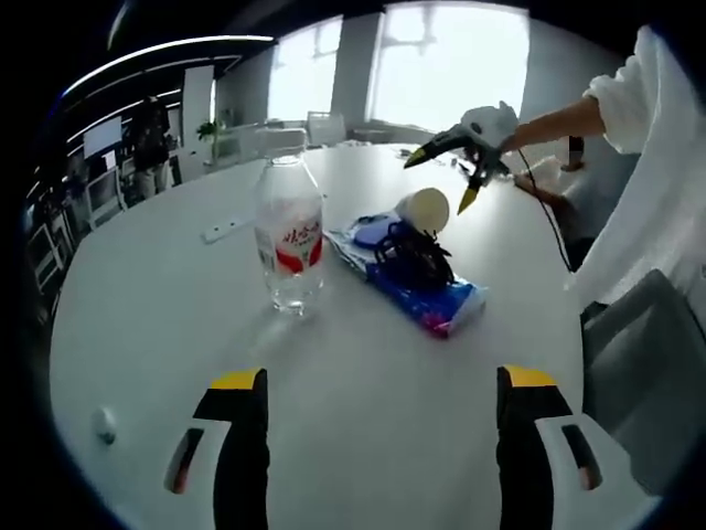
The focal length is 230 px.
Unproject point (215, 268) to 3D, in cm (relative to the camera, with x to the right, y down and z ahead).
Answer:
(-22.4, -0.5, 27.3)

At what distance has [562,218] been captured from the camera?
852 mm

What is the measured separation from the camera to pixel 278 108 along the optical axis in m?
3.146

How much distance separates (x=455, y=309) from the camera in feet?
0.793

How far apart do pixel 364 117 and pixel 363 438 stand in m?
3.000

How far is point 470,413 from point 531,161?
2.264m

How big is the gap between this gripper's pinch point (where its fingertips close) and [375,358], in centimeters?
8.6

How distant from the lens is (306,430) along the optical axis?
0.143 metres

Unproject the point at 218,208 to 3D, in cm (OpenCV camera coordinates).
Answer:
(-35.6, -14.6, 43.2)

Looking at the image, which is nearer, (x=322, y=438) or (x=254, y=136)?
(x=322, y=438)

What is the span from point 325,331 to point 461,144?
1.164 feet

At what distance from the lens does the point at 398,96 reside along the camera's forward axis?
7.046ft

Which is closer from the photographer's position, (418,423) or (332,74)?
(418,423)

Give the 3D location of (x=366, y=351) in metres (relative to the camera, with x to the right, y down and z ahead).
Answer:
(-0.008, 0.073, 0.210)

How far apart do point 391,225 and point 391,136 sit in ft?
8.350

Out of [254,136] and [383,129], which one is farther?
[383,129]

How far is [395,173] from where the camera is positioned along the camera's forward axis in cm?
76.1

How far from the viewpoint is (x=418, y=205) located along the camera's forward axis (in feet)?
1.065

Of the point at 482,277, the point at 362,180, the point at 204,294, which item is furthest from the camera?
the point at 362,180

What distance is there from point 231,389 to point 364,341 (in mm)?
152

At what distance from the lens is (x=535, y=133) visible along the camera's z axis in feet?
0.933

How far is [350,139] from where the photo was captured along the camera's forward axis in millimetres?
2144

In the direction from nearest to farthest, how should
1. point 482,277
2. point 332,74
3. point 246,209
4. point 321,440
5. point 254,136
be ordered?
point 321,440 → point 482,277 → point 246,209 → point 254,136 → point 332,74

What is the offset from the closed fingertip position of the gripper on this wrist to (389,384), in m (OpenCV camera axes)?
(0.015, 0.045, 0.060)

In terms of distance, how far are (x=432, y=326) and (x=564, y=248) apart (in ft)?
1.743

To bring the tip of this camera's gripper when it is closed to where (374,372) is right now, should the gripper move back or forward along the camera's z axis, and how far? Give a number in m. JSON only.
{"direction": "forward", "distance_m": 0.069}

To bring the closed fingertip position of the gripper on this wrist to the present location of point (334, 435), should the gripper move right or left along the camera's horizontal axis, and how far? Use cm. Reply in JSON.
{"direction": "left", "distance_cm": 2.8}
